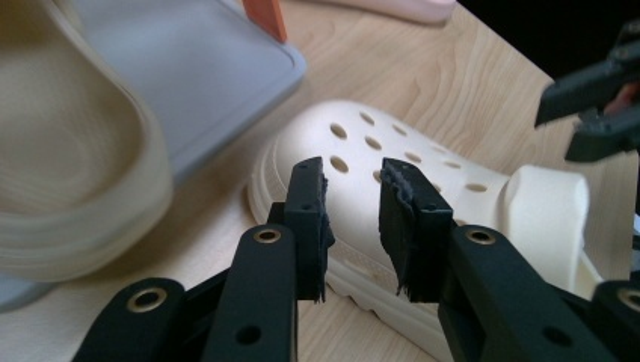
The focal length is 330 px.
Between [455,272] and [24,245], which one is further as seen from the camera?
[24,245]

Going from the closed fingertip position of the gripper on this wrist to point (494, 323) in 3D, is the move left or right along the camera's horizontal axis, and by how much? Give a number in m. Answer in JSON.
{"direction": "right", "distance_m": 0.020}

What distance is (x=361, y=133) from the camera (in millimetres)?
168

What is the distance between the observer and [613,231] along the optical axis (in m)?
0.306

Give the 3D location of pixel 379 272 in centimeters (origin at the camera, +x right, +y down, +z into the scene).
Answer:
(2.9, 4.5, 16.1)

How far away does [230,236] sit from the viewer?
0.613ft

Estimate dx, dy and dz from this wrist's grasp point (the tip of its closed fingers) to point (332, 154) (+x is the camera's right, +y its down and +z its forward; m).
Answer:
(-0.004, -0.014, 0.042)

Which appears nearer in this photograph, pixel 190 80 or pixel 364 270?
pixel 364 270

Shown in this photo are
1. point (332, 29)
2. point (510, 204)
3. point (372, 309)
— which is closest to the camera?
point (510, 204)

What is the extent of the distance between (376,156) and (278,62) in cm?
13.1

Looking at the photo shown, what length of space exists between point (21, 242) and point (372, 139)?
14.6 centimetres

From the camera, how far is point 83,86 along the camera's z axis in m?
0.143

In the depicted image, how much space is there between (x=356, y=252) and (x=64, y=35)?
0.519ft

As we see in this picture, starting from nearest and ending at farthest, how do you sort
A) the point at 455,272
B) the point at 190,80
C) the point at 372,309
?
the point at 455,272
the point at 372,309
the point at 190,80

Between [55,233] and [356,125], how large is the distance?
133mm

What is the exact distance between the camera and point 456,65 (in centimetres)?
35.5

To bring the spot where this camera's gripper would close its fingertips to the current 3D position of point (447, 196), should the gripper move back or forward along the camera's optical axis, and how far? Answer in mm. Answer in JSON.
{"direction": "forward", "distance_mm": 38}

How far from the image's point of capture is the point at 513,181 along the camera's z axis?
0.141 metres

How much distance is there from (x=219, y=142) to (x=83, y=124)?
0.074 meters

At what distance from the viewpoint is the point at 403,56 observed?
331 millimetres

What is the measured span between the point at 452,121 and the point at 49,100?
29.3 centimetres

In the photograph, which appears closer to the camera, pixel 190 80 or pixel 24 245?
pixel 24 245

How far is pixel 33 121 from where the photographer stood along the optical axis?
140 mm

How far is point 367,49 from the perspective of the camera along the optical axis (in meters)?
0.316

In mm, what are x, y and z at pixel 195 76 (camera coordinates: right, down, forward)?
(-84, -71, 220)

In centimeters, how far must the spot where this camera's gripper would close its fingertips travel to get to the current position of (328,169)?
3.8

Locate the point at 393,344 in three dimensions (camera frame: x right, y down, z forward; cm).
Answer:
(4.2, 9.4, 18.8)
